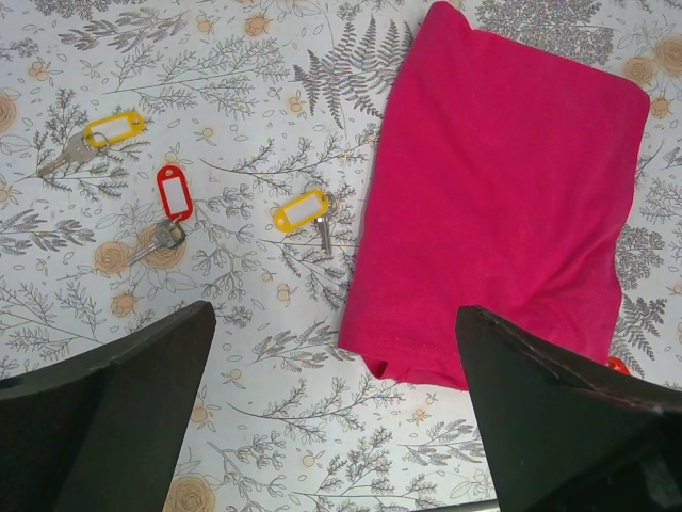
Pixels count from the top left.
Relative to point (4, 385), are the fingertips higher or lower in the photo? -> higher
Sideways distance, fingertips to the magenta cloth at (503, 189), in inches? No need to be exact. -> right 5 inches
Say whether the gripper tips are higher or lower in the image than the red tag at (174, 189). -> lower
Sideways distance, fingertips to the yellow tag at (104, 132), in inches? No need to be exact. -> left 8 inches
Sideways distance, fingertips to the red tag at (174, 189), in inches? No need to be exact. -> left 5 inches
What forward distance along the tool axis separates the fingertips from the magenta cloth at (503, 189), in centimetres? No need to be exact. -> 18 centimetres
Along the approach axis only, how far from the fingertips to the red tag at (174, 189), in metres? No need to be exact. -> 0.18 metres
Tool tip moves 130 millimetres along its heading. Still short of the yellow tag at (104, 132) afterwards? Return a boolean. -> true
